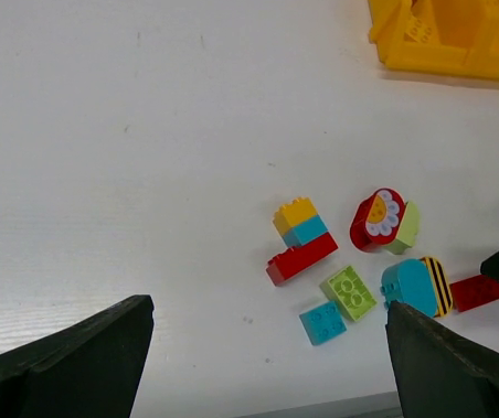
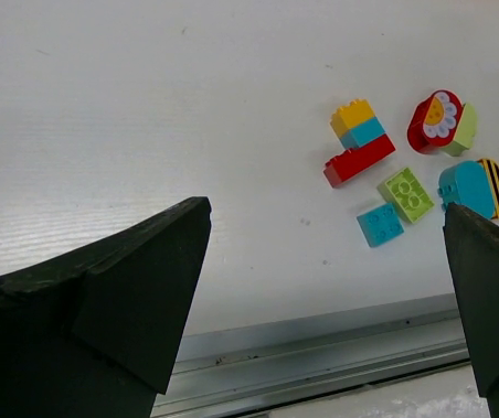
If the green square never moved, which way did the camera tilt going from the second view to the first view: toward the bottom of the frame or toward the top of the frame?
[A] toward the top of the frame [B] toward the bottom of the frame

A

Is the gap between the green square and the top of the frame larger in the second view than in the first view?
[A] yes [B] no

B

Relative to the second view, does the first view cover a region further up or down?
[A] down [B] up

B

